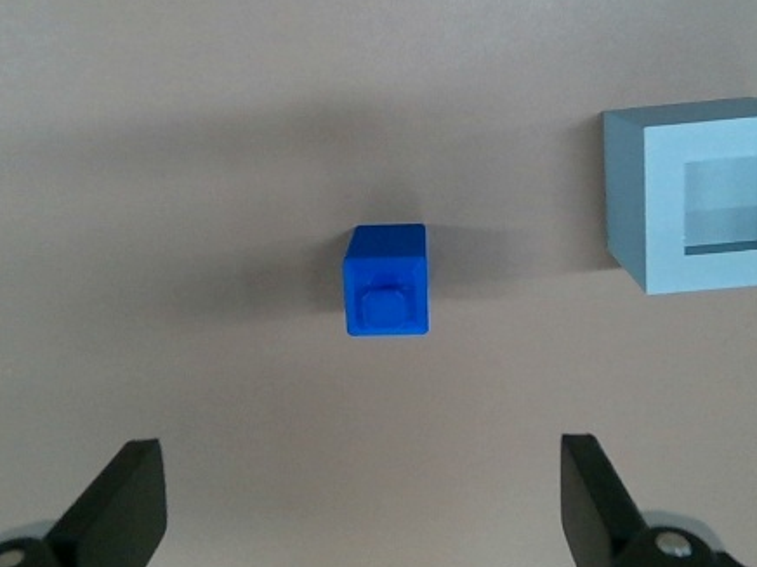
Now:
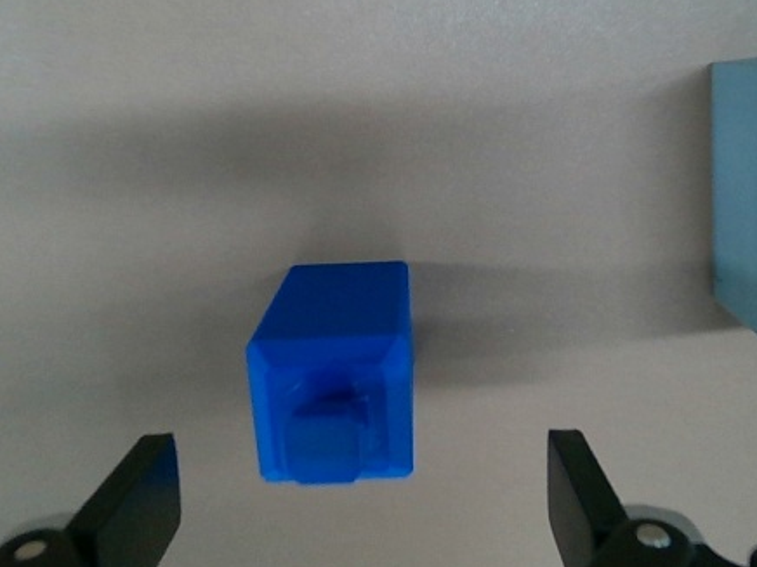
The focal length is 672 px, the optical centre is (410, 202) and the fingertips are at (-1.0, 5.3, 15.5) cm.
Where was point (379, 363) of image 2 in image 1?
[412, 272]
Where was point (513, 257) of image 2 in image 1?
[488, 222]
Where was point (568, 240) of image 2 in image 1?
[520, 213]
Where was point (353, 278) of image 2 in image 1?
[393, 231]
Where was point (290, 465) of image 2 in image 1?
[365, 323]
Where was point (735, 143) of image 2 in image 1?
[612, 158]
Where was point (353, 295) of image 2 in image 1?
[395, 239]
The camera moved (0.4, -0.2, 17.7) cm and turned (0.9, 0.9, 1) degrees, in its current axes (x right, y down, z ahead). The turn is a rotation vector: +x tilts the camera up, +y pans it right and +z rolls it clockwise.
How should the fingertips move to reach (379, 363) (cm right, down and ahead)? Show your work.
In image 1: (412, 272)
Lens distortion: small
Corrected for the turn = (412, 272) rotated by (-0.9, -0.9, -1) degrees = (403, 283)
Shift in y = 283 - 363 = -80 px
Pixels from centre = 283 - 202 = 81 px
Depth = (focal length * move down - pixels from centre * move ahead) / shift = (672 * (-0.2) - 81 * 17.7) / (-80) = (-134.4 - 1433.7) / (-80) = -1568.1 / (-80) = 19.6 cm
Right of the camera = (x - centre x) * depth / focal length = (379 - 410) * 19.6 / 672 = -0.9 cm
Down from the camera = (y - centre y) * depth / focal length = (363 - 202) * 19.6 / 672 = 4.7 cm
Offset = (right, down, depth) - fingertips = (-0.9, 4.7, 19.6) - (-1.0, 5.3, 15.5) = (0.1, -0.6, 4.1) cm
If I closed now, would that point be between the fingertips? no
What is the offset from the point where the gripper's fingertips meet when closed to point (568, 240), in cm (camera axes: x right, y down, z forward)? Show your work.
In image 1: (520, 213)
Lens distortion: small
Corrected for the turn = (520, 213) rotated by (-0.9, -0.9, -1) degrees = (509, 222)
Shift in x = 509 - 568 = -59 px
Pixels from centre = 509 - 410 = 99 px
Depth = (focal length * move right - pixels from centre * move ahead) / shift = (672 * 0.4 - 99 * 17.7) / (-59) = (268.8 - 1752.3) / (-59) = -1483.5 / (-59) = 25.1 cm
Right of the camera = (x - centre x) * depth / focal length = (568 - 410) * 25.1 / 672 = 5.9 cm
Down from the camera = (y - centre y) * depth / focal length = (240 - 202) * 25.1 / 672 = 1.4 cm
Offset = (right, down, depth) - fingertips = (5.9, 1.4, 25.1) - (-1.0, 5.3, 15.5) = (6.9, -3.9, 9.6) cm
If I closed now, would that point be between the fingertips? no
